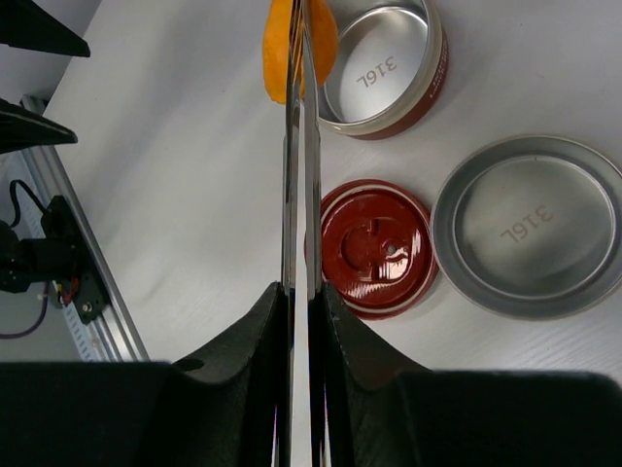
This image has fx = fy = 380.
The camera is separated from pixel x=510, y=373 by 1.3 inches.
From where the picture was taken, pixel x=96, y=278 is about 21.0 inches away.
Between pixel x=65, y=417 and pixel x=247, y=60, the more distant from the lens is pixel x=247, y=60.
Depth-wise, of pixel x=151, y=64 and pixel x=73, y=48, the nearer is pixel x=73, y=48.
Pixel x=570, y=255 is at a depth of 9.9 inches.
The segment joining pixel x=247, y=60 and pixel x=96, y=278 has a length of 14.4 inches.
